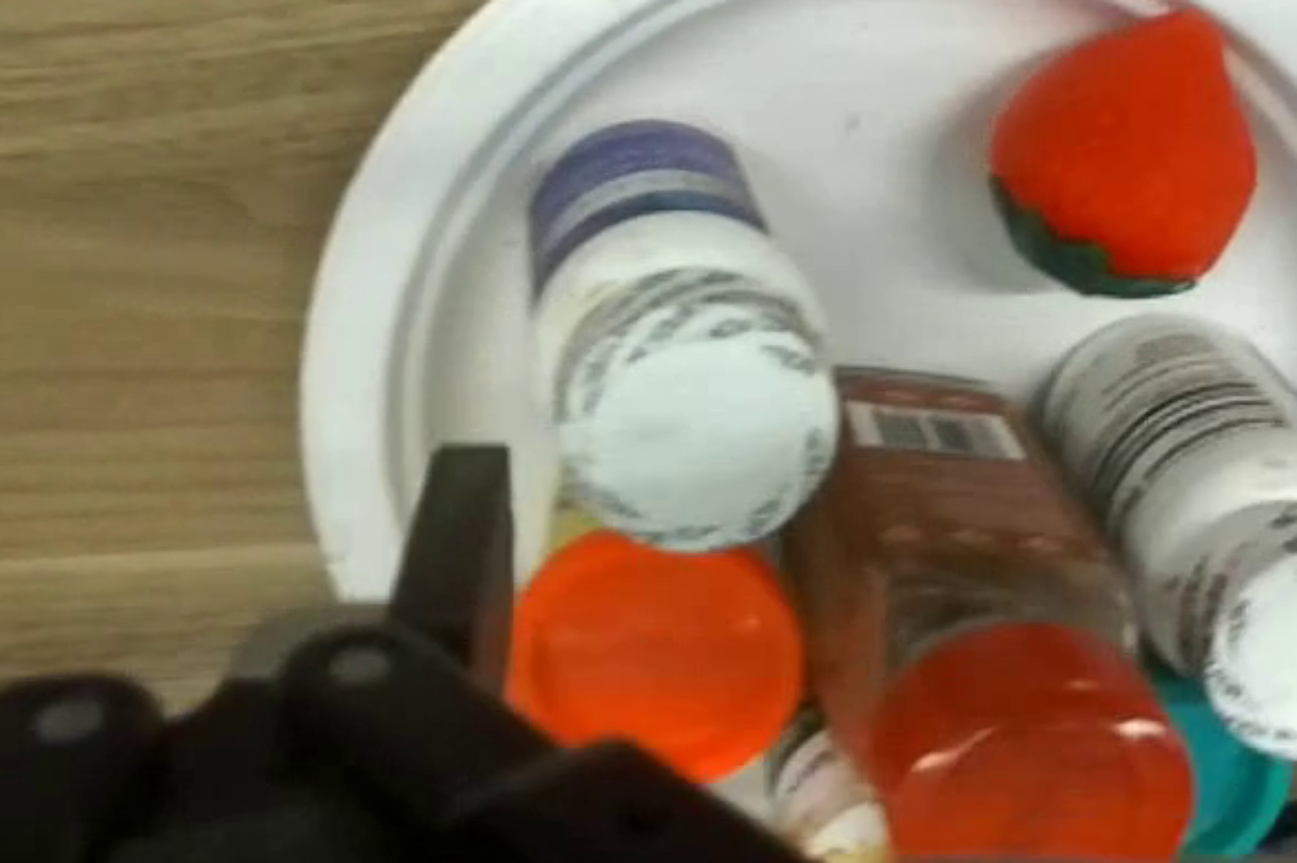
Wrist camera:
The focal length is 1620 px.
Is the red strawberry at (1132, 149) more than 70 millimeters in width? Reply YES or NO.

NO

